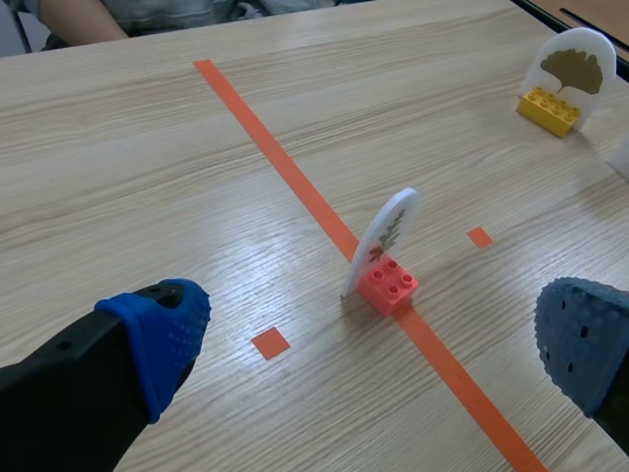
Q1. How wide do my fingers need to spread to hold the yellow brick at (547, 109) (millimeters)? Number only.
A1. 40

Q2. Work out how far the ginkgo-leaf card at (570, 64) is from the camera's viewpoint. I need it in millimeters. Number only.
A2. 513

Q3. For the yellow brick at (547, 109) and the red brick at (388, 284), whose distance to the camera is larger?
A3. yellow brick

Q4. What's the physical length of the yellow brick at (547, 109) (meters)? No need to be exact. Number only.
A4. 0.07

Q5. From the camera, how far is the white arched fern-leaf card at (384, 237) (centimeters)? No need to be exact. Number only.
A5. 31

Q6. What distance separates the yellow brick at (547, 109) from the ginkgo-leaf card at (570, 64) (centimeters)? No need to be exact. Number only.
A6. 5

